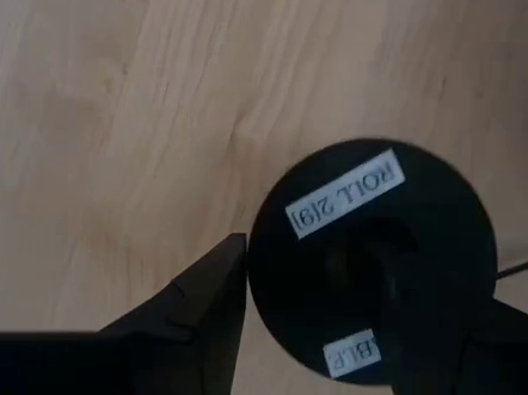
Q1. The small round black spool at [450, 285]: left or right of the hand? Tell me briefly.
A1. Hmm, right.

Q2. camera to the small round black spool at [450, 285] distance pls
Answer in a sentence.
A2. It's 73 millimetres away.

